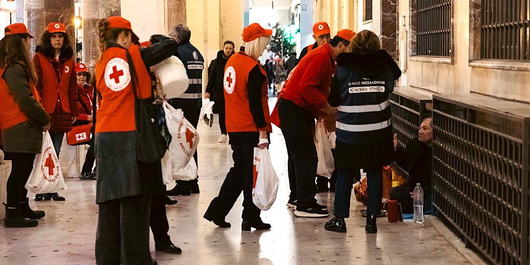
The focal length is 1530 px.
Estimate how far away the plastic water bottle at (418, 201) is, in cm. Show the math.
Edges: (417, 183), (418, 223)
Physical size ≈ 37.8 cm
Apparent size = √((418 − 417)² + (223 − 183)²) = 40 px
Depth = focal length × physical size ÷ apparent size = 1530 × 37.8 ÷ 40 = 1445.8 cm
